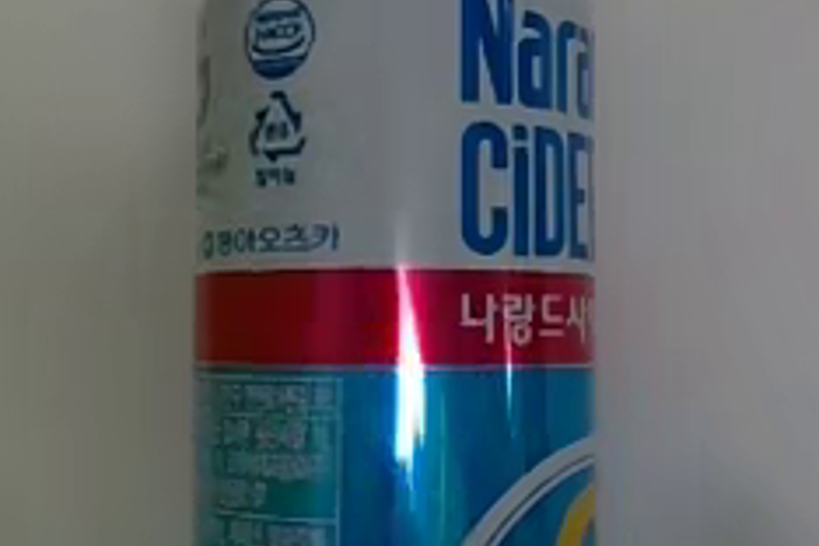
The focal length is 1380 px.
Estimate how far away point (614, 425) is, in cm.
19.9
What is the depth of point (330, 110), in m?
0.158
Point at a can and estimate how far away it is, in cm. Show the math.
Pixel: (397, 491)
Edges: (197, 484), (593, 484)
Apparent size = 593 - 197 = 396 px
Real size ≈ 4.8 cm
Depth = focal length · real size / apparent size = 1380 · 4.8 / 396 = 16.7 cm
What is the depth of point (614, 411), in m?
0.199
